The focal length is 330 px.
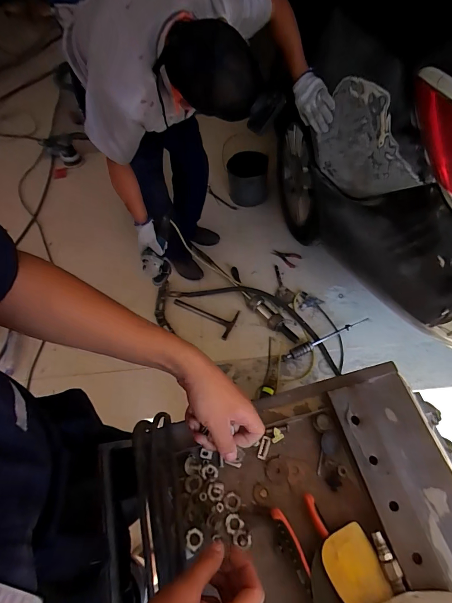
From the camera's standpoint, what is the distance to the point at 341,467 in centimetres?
43.2

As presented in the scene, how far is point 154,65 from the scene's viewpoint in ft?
2.514

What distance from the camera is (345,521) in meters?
0.395

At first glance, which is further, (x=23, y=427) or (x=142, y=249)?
(x=142, y=249)

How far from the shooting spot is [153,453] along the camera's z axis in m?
0.458

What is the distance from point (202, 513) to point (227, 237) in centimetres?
154.5

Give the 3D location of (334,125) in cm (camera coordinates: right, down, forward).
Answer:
(33.8, -54.9, 103.4)

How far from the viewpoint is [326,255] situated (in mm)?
1650

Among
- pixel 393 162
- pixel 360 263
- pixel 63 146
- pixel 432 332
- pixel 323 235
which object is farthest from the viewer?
pixel 63 146

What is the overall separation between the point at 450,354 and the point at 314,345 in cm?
57.9

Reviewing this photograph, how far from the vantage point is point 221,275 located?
5.383 feet

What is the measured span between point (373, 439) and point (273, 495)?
0.481 feet

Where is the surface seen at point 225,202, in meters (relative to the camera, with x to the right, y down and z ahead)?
(-0.002, -0.583, 1.951)

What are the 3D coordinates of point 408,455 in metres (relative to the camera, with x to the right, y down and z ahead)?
(0.242, 0.205, 0.441)

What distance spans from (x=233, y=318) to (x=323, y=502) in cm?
116.3

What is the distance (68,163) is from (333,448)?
249.7 centimetres

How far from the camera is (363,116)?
2.986 ft

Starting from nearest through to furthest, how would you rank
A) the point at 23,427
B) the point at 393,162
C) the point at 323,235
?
the point at 23,427 < the point at 393,162 < the point at 323,235

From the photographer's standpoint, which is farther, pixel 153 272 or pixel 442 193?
pixel 153 272

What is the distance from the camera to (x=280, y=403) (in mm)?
486

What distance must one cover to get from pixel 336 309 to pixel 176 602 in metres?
1.458

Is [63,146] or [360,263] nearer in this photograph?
[360,263]

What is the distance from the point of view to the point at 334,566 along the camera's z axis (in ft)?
1.181
